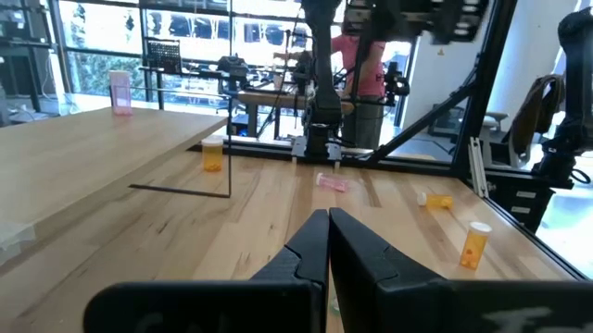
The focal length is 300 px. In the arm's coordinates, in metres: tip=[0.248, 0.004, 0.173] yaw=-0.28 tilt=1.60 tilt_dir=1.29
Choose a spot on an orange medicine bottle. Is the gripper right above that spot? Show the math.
Orange medicine bottle: at (480, 230)
Spot straight below the gripper: below the image
Gap right in the image ~ 0.233 m
Gap up in the image ~ 0.240 m
Image right, in the arm's axes = (cos(yaw), sin(yaw)) = (cos(-0.28), sin(-0.28)) = (0.961, -0.276)
Image up, in the arm's axes = (-sin(yaw), cos(yaw)) = (0.276, 0.961)
Move = gap right * image right + gap up * image up = 0.233 * (0.961, -0.276) + 0.240 * (0.276, 0.961) = (0.290, 0.166) m
Goal = tip + move = (0.248, 0.004) + (0.290, 0.166) = (0.538, 0.170) m
Length of the move = sqrt(0.290**2 + 0.166**2) = 0.334 m
Lined up (within 0.02 m)? 0.334 >= 0.02, so no
